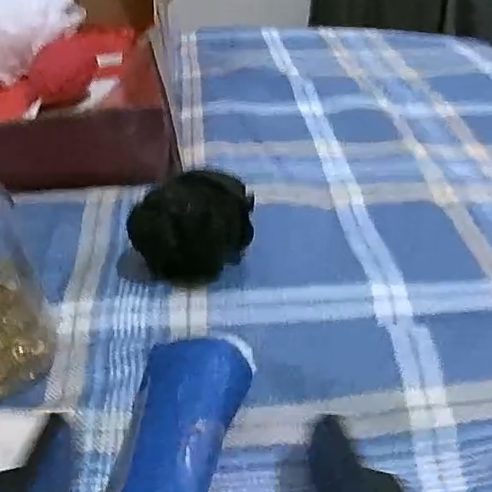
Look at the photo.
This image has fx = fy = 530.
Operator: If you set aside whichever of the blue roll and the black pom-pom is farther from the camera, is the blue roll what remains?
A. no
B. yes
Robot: B
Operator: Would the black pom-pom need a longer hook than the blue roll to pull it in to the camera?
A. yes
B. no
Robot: A
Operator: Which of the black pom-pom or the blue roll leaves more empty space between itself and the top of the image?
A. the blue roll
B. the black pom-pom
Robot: A
